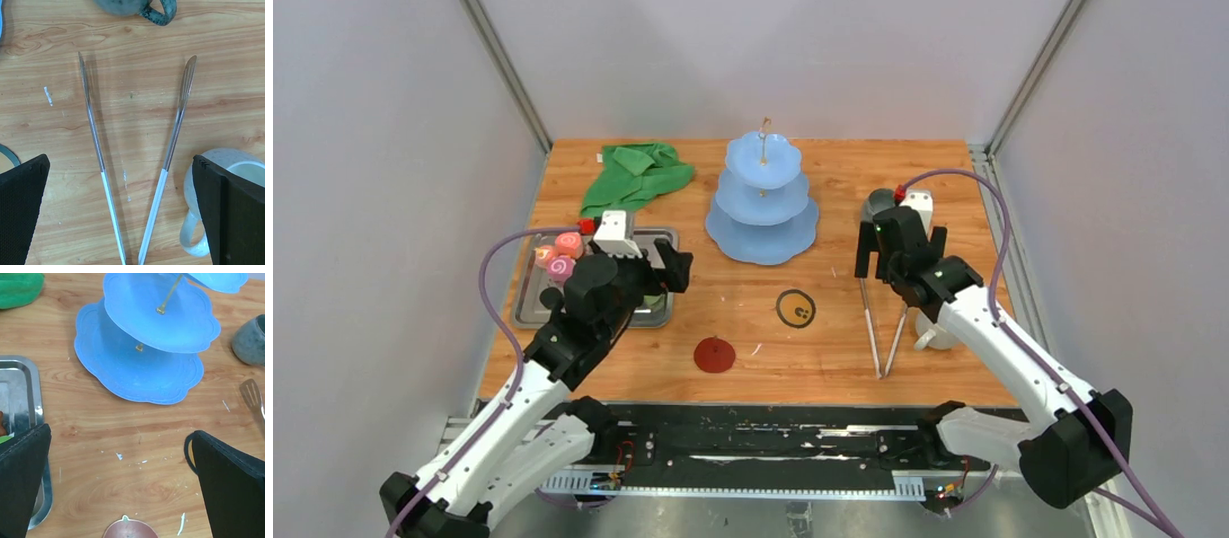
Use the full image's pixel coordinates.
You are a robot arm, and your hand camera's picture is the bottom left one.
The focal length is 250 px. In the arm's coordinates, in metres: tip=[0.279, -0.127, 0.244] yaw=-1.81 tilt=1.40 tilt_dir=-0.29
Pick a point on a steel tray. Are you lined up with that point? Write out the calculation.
Steel tray: at (28, 383)
Where the gripper would land, going straight down: (75, 495)
Gap right in the picture: about -0.093 m
Gap up in the picture: about 0.159 m
Picture right, in the arm's axes = (cos(yaw), sin(yaw)) = (cos(-1.81), sin(-1.81)) = (-0.237, -0.972)
Picture up, in the arm's axes = (-sin(yaw), cos(yaw)) = (0.972, -0.237)
Move = gap right * picture right + gap up * picture up = -0.093 * (-0.237, -0.972) + 0.159 * (0.972, -0.237) = (0.177, 0.053) m
Goal = tip + move = (0.279, -0.127) + (0.177, 0.053) = (0.456, -0.074) m
Length of the move = sqrt(0.177^2 + 0.053^2) = 0.185 m
Lined up (within 0.02 m)? 0.185 >= 0.02, so no
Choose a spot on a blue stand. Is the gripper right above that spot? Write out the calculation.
Blue stand: at (144, 372)
Where the gripper would land, going straight down: (75, 495)
Gap right in the picture: about 0.102 m
Gap up in the picture: about 0.226 m
Picture right, in the arm's axes = (cos(yaw), sin(yaw)) = (cos(-1.81), sin(-1.81)) = (-0.237, -0.972)
Picture up, in the arm's axes = (-sin(yaw), cos(yaw)) = (0.972, -0.237)
Move = gap right * picture right + gap up * picture up = 0.102 * (-0.237, -0.972) + 0.226 * (0.972, -0.237) = (0.195, -0.153) m
Goal = tip + move = (0.279, -0.127) + (0.195, -0.153) = (0.474, -0.280) m
Length of the move = sqrt(0.195^2 + (-0.153)^2) = 0.248 m
Lined up (within 0.02 m)? 0.248 >= 0.02, so no
